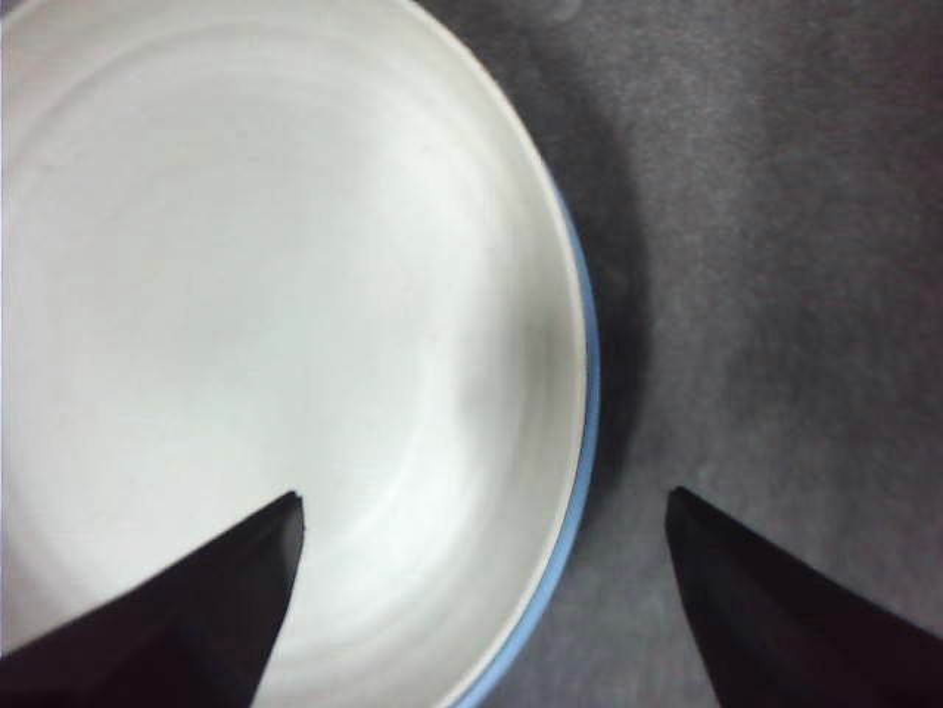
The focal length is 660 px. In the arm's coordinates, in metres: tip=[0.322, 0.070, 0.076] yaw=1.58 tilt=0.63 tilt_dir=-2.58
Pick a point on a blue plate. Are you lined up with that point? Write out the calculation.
Blue plate: pixel (588, 384)
Where the gripper would land if lowered straight down: (538, 500)
Offset right in the image ≈ 0.013 m
Offset up in the image ≈ 0.026 m
Image right, in the arm's axes = (cos(yaw), sin(yaw)) = (cos(1.58), sin(1.58)) = (-0.009, 1.000)
Image up, in the arm's axes = (-sin(yaw), cos(yaw)) = (-1.000, -0.009)
Move = offset right × image right + offset up × image up = 0.013 × (-0.009, 1.000) + 0.026 × (-1.000, -0.009) = (-0.026, 0.013) m
Target = tip + move = (0.322, 0.070) + (-0.026, 0.013) = (0.296, 0.083) m
Length of the move = √((-0.026)² + 0.013²) = 0.029 m
Lined up (within 0.02 m)? 0.029 ≥ 0.02, so no
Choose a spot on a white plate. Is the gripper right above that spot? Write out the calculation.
White plate: pixel (267, 326)
Where the gripper would land if lowered straight down: (538, 500)
Offset right in the image ≈ -0.083 m
Offset up in the image ≈ 0.047 m
Image right, in the arm's axes = (cos(yaw), sin(yaw)) = (cos(1.58), sin(1.58)) = (-0.009, 1.000)
Image up, in the arm's axes = (-sin(yaw), cos(yaw)) = (-1.000, -0.009)
Move = offset right × image right + offset up × image up = -0.083 × (-0.009, 1.000) + 0.047 × (-1.000, -0.009) = (-0.046, -0.083) m
Target = tip + move = (0.322, 0.070) + (-0.046, -0.083) = (0.276, -0.013) m
Length of the move = √((-0.046)² + (-0.083)²) = 0.095 m
Lined up (within 0.02 m)? 0.095 ≥ 0.02, so no
